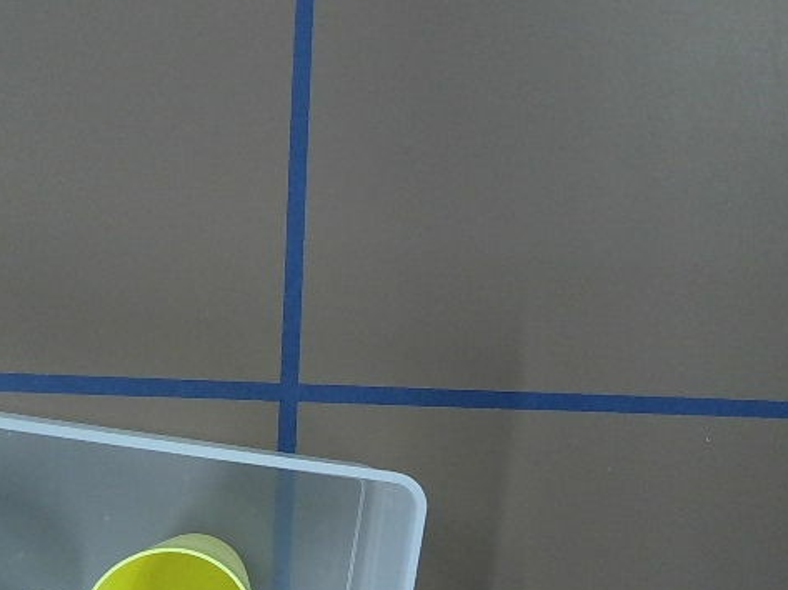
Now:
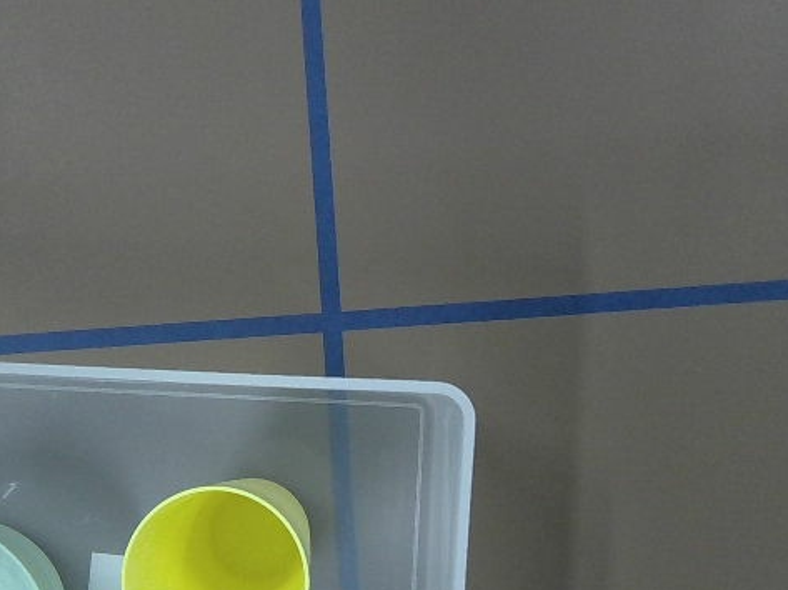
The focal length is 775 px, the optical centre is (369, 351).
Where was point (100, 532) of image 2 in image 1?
[34, 572]
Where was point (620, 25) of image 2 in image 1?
[572, 158]
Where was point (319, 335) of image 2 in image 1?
[275, 404]
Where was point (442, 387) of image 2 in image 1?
[396, 476]
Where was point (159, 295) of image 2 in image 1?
[125, 350]
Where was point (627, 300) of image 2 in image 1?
[554, 401]
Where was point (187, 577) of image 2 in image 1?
out of view
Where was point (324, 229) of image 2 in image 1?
[291, 305]
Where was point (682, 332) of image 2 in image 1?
[598, 434]
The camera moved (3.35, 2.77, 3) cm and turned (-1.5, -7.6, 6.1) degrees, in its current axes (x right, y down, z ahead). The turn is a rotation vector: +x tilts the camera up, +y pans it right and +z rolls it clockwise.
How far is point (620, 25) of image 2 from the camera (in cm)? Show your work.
Same point in image 1: (572, 158)
Lens distortion: small
With the camera's turn undone = (572, 158) rotated by (1.5, 7.6, -6.1) degrees = (664, 100)
Disparity in y = 100 - 25 = 75 px
Pixels from centre = 100 - 351 = -251 px
Depth = (focal length * move down - pixels from centre * move ahead) / disparity = (775 * 2.77 - (-251) * 3) / 75 = (2146.75 - (-753)) / 75 = 2899.75 / 75 = 38.7 cm
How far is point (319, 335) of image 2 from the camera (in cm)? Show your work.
Same point in image 1: (275, 404)
Lens distortion: small
With the camera's turn undone = (275, 404) rotated by (1.5, 7.6, -6.1) degrees = (383, 388)
Disparity in x = 383 - 319 = 64 px
Pixels from centre = 383 - 369 = 14 px
Depth = (focal length * move right - pixels from centre * move ahead) / disparity = (775 * 3.35 - 14 * 3) / 64 = (2596.25 - 42) / 64 = 2554.25 / 64 = 39.9 cm
